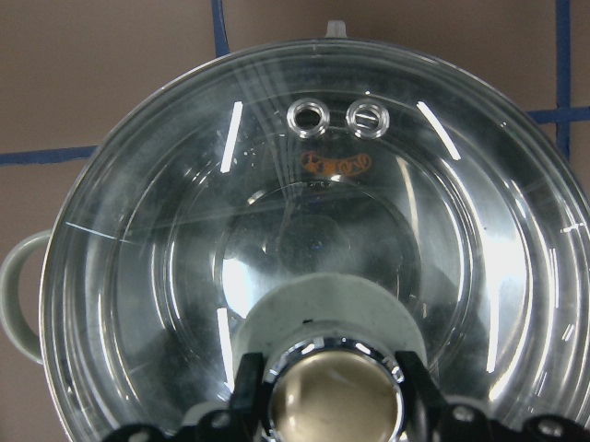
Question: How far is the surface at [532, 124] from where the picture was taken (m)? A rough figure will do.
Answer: 0.17 m

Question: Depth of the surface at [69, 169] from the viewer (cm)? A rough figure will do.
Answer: 32 cm

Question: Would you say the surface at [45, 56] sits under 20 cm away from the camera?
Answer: nope

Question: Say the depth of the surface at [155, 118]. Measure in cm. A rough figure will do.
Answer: 18 cm

